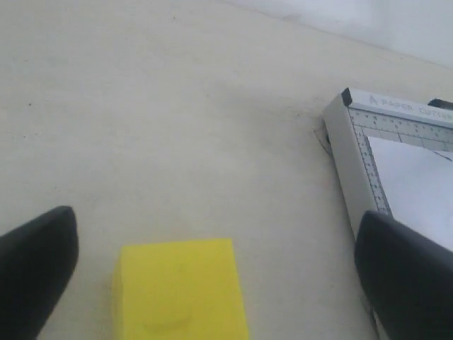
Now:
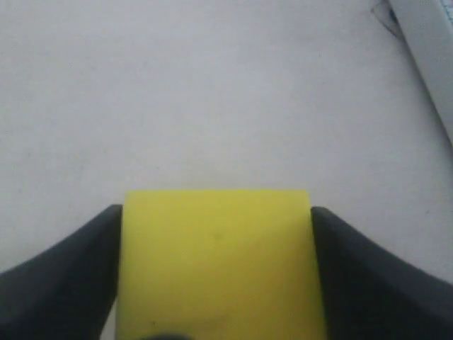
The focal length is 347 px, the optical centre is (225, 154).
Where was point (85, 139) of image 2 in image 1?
[98, 181]
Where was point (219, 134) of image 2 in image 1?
[198, 197]
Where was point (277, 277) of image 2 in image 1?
[230, 298]
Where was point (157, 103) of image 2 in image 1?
[156, 164]
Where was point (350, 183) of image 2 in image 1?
[283, 250]
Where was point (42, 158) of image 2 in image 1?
[63, 190]
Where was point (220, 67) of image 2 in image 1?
[206, 147]
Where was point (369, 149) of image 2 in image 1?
[299, 228]
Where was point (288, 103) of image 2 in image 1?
[250, 183]
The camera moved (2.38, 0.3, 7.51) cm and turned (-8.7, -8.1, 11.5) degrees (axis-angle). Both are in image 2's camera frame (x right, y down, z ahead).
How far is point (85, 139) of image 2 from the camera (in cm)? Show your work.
In image 1: (98, 181)
Lens distortion: small
Without the rotation = (98, 181) rotated by (8.7, 8.1, -11.5) degrees = (154, 147)
Disparity in x = 154 - 85 = 69 px
Pixels from centre = 154 - 225 = -71 px
Depth = (focal length · move right - pixels from centre · move ahead) / disparity = (347 · 2.38 - (-71) · 7.51) / 69 = (825.86 - (-533.21)) / 69 = 1359.07 / 69 = 19.7 cm
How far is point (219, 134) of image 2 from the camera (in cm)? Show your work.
In image 1: (198, 197)
Lens distortion: small
Without the rotation = (198, 197) rotated by (8.7, 8.1, -11.5) degrees = (251, 144)
Disparity in x = 251 - 219 = 32 px
Pixels from centre = 251 - 225 = 26 px
Depth = (focal length · move right - pixels from centre · move ahead) / disparity = (347 · 2.38 - 26 · 7.51) / 32 = (825.86 - 195.26) / 32 = 630.6 / 32 = 19.7 cm
